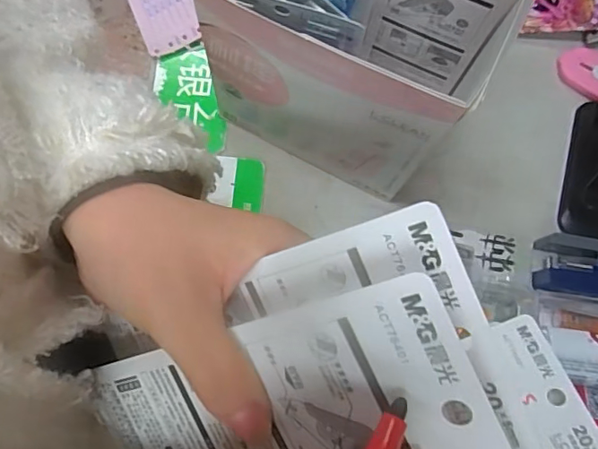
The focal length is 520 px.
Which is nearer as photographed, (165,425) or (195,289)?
(195,289)

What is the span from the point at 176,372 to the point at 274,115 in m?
0.200

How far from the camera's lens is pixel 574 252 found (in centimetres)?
37.5

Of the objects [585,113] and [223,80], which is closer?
[223,80]

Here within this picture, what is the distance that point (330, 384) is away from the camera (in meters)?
0.166

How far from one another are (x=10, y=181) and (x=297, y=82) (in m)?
0.165

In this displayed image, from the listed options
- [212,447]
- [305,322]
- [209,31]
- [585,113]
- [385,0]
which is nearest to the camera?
[305,322]

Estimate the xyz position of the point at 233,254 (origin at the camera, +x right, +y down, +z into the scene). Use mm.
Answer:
(-23, 11, 180)

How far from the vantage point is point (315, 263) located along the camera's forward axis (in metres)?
0.174

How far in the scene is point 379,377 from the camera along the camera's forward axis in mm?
157

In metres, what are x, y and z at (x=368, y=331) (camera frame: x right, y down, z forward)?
(0.020, 0.031, 0.155)

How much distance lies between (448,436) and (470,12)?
0.236m

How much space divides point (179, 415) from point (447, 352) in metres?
0.109

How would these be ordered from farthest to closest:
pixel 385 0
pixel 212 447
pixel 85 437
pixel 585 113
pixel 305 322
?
pixel 585 113
pixel 385 0
pixel 85 437
pixel 212 447
pixel 305 322

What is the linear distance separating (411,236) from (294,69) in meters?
0.148

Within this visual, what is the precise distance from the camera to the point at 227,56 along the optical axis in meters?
0.301

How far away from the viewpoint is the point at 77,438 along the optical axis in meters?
0.214

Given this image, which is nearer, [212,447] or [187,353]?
[187,353]

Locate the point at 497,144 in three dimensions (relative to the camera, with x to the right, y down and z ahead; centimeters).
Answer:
(15.3, -6.2, 41.6)

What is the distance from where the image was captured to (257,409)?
0.173 meters

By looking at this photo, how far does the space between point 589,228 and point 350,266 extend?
0.962 ft

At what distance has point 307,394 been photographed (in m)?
0.171

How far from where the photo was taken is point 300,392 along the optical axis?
0.171 m
